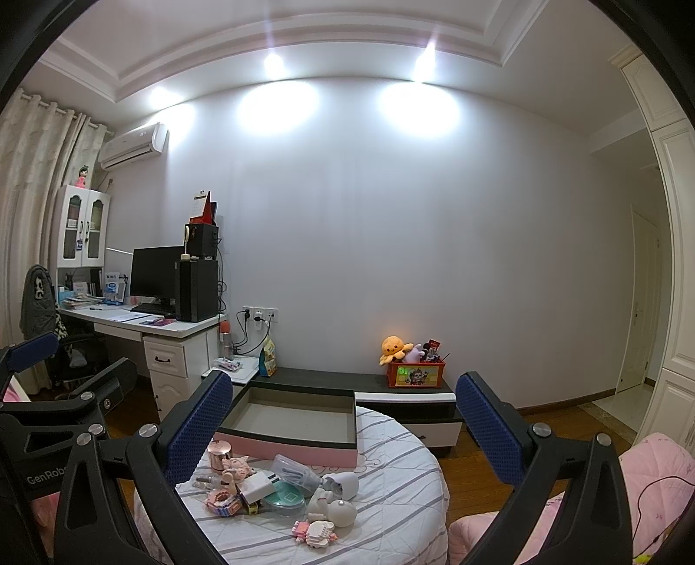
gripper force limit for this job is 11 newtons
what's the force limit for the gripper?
11 newtons
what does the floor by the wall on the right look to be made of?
wood
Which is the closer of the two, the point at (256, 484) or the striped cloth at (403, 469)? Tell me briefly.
The point at (256, 484), it seems.
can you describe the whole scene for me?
it's a home room with pale walls, bright ceiling lights and a desk with a computer on the left. in front there's a round surface with a striped white cover, holding a big shallow box and a pile of small items. two dark gripper fingers reach in from the sides.
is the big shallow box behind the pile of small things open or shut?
it's open, with its inside showing.
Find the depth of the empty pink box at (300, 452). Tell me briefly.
Depth: 418 mm.
